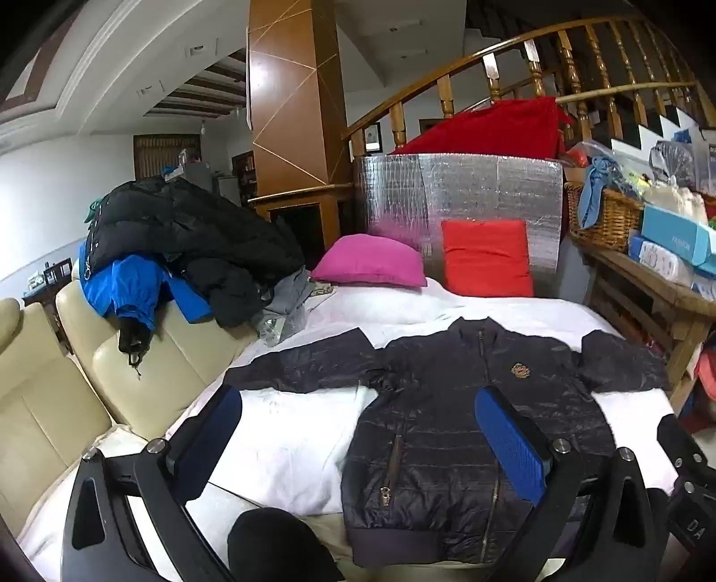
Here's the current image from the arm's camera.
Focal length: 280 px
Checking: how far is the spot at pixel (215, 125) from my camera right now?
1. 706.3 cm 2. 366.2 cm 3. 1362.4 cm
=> 2
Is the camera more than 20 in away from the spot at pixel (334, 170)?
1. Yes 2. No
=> 1
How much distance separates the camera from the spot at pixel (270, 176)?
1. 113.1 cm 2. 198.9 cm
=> 1
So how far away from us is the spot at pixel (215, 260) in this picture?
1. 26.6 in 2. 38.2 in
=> 1
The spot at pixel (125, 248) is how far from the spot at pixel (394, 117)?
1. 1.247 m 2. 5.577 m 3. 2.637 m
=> 1
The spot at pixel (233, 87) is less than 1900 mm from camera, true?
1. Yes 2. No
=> 2
